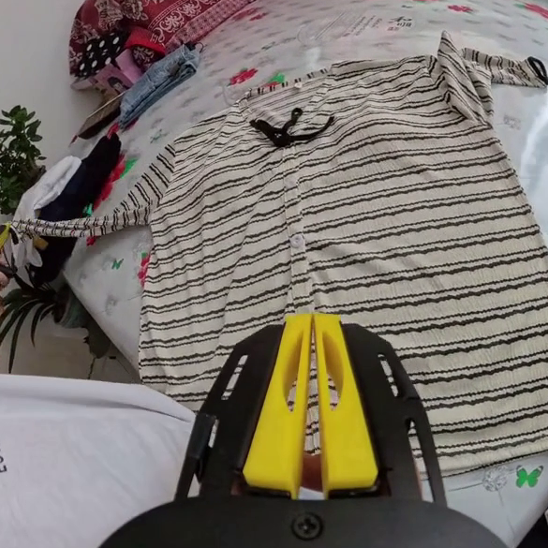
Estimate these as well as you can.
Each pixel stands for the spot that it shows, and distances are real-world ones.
Q: Distance between the spot at column 154, row 367 and the spot at column 372, row 130 please
A: Looks like 0.608 m.
Q: Distance between the spot at column 422, row 153 and the spot at column 75, row 312 please
A: Looks like 1.939 m.
Q: Distance between the spot at column 307, row 303 and the spot at column 436, row 327 please
A: Looks like 0.185 m.
Q: Compute the depth of the spot at column 436, row 327 in camera coordinates.
A: Close to 0.303 m.
Q: So how far away from us is the spot at column 75, row 312 in this picture?
A: The camera is 1.468 m from the spot at column 75, row 312.
Q: For the spot at column 154, row 367 and the spot at column 422, row 153, whose distance to the camera is larger?
A: The spot at column 154, row 367 sits farther back.
Q: I want to know how far the spot at column 307, row 303 is from the camera.
A: It's about 0.384 m away.
